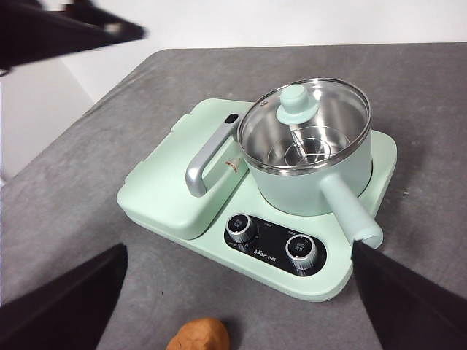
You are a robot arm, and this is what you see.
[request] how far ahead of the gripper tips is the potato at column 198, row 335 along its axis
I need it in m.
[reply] I'd say 0.170m.
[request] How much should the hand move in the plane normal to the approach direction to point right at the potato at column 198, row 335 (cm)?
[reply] The gripper should go 4.5cm to the left and 22.5cm down.
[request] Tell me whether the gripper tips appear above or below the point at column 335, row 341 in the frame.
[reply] The gripper tips appear above the point at column 335, row 341 in the frame.
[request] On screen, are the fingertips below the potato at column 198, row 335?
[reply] No.
